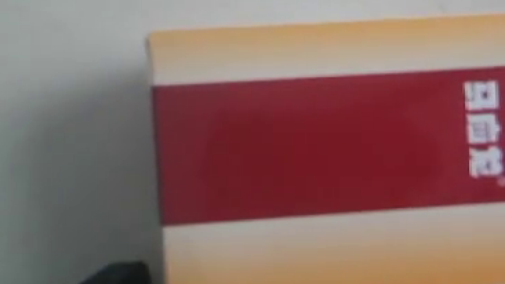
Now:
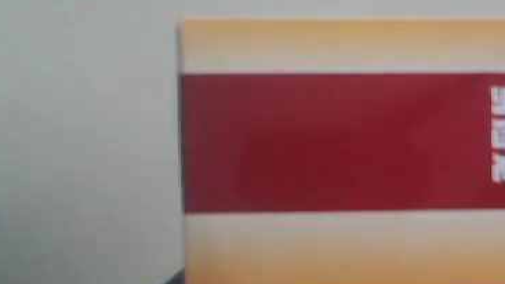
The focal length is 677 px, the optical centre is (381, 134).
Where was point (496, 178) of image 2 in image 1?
moved
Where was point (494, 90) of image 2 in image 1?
moved
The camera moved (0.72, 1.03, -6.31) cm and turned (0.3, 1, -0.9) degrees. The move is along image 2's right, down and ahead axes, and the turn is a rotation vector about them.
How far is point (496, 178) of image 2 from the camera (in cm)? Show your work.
Same point in image 1: it moved, so can't triangulate
Estimated depth ≈ 9.8 cm
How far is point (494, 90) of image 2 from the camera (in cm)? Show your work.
Same point in image 1: it moved, so can't triangulate
Estimated depth ≈ 9.9 cm
